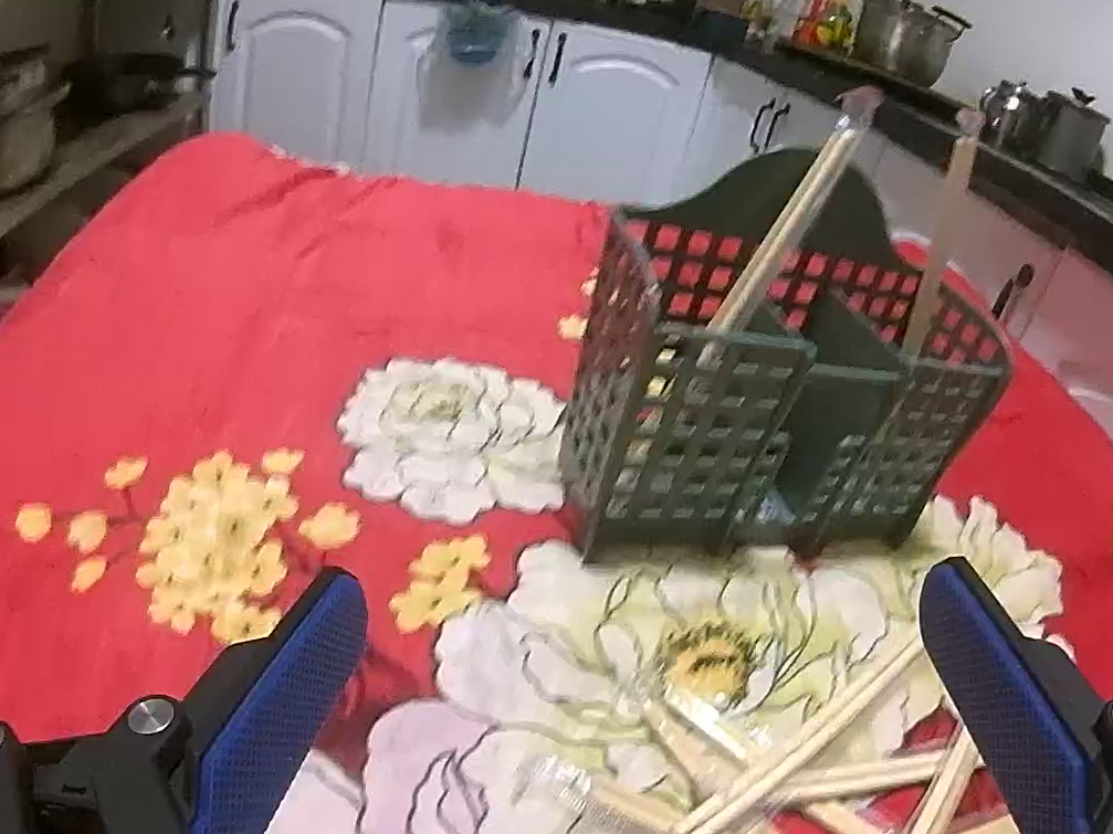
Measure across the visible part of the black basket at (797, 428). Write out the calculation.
Physical span ≈ 17.3 cm
Edge pixels: (778, 152), (788, 544)
Apparent span = √((788 − 778)² + (544 − 152)²) = 392 px
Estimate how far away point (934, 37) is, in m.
1.208
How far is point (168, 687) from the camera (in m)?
0.165
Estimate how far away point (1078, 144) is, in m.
1.013
